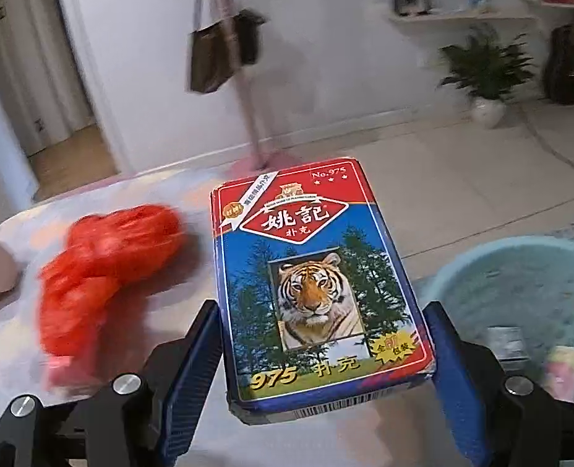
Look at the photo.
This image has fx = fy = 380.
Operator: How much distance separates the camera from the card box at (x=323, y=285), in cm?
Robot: 11.0 cm
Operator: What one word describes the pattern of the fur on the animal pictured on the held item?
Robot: Striped
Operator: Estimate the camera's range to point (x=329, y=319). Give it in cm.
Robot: 10.4 cm
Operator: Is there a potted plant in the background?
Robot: Yes, near the top right.
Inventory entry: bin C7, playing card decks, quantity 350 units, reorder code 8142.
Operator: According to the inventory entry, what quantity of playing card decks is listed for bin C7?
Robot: The entry lists 350 units.
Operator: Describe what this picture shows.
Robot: A gripper holds a blue and red box of playing cards with a tiger on it above a pale surface, with a crumpled red-orange item to the left and a light teal round container to the right.
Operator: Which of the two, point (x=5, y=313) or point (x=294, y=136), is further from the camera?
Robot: point (x=294, y=136)
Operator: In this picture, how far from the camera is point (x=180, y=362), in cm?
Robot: 8.9 cm
